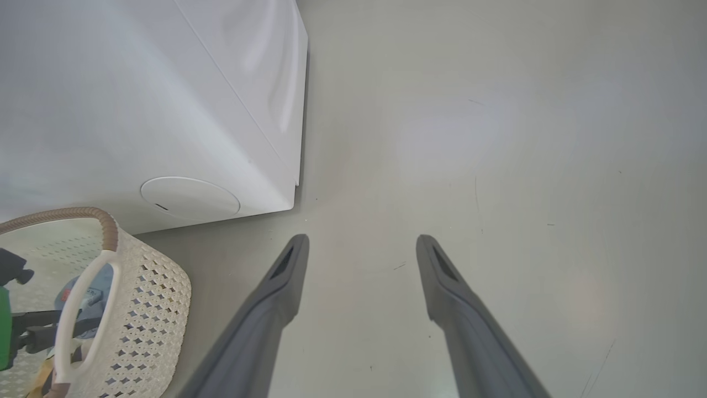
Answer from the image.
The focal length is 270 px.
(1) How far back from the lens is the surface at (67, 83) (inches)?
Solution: Approximately 7.0 inches.
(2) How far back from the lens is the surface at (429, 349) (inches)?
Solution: Approximately 10.7 inches.
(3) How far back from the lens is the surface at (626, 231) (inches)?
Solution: Approximately 11.1 inches.
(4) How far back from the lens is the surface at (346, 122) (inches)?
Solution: Approximately 17.4 inches.
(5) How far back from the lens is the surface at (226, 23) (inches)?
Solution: Approximately 9.9 inches.
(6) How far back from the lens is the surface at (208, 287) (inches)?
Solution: Approximately 14.1 inches.
